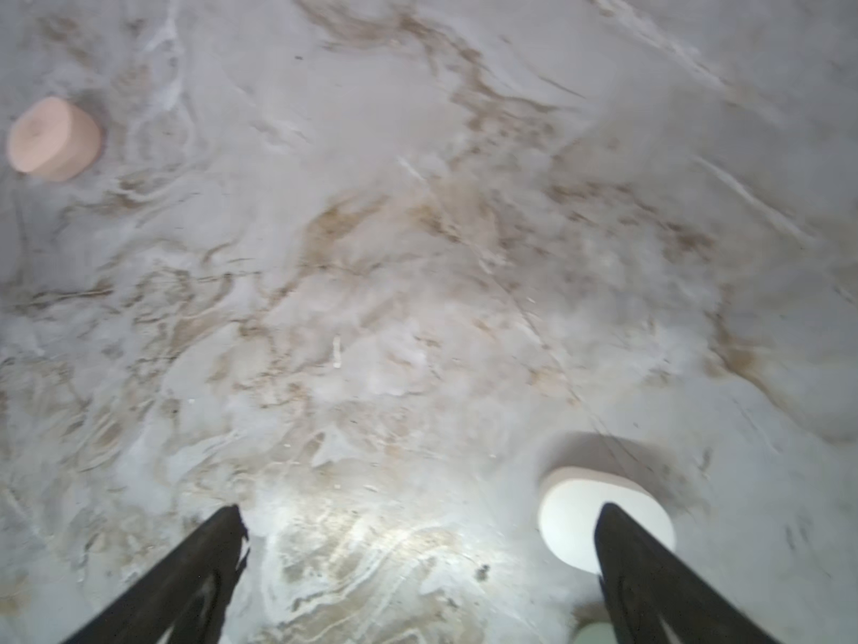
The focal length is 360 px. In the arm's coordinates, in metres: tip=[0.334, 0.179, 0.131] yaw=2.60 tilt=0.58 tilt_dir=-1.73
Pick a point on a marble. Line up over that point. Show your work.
Marble: at (436, 249)
Spot straight below the gripper: (464, 425)
Error right in the picture ≈ -0.015 m
Error up in the picture ≈ 0.097 m
Picture right, in the arm's axes = (cos(yaw), sin(yaw)) = (cos(2.60), sin(2.60)) = (-0.857, 0.516)
Picture up, in the arm's axes = (-sin(yaw), cos(yaw)) = (-0.516, -0.857)
Move = error right * picture right + error up * picture up = -0.015 * (-0.857, 0.516) + 0.097 * (-0.516, -0.857) = (-0.037, -0.091) m
Goal = tip + move = (0.334, 0.179) + (-0.037, -0.091) = (0.297, 0.088) m
Length of the move = sqrt((-0.037)^2 + (-0.091)^2) = 0.098 m
Lined up before moving (within 0.02 m)? 0.098 >= 0.02, so no
